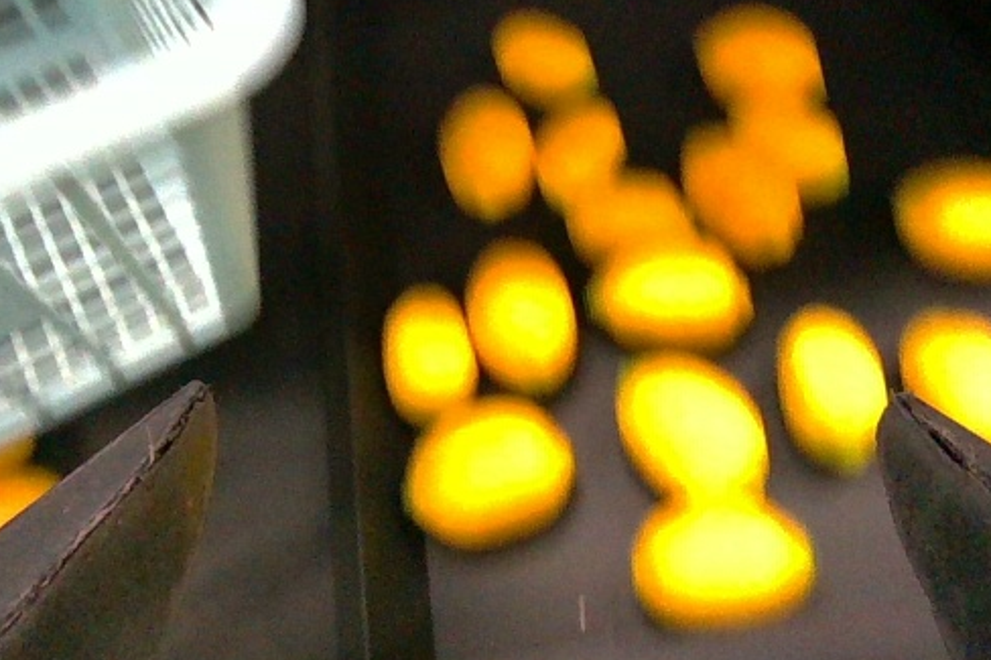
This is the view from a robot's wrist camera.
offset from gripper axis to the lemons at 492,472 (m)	0.002 left and 0.248 down
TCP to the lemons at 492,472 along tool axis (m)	0.229
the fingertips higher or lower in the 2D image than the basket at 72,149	lower
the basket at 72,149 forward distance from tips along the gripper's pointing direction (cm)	8.4
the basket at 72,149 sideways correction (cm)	9.6 left
